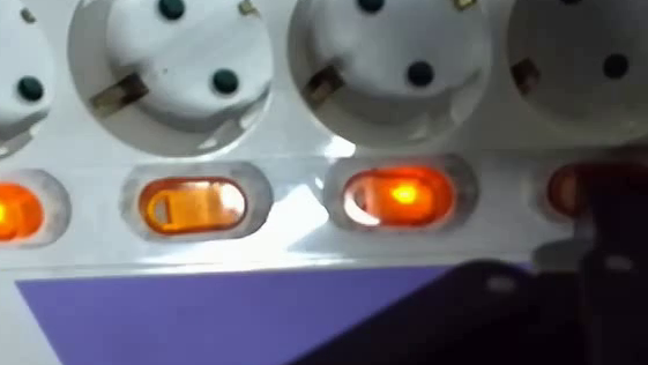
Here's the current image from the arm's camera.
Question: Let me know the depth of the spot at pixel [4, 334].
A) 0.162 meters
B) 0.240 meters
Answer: B)

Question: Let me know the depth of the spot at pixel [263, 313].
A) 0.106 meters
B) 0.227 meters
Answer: B)

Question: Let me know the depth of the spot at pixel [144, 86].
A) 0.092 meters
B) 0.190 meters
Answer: B)

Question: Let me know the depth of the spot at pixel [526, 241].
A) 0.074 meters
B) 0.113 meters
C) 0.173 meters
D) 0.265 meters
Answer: C)

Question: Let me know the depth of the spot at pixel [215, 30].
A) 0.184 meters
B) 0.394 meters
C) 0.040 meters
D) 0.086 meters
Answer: A)

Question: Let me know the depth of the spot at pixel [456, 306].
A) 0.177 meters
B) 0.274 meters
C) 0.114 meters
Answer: C)

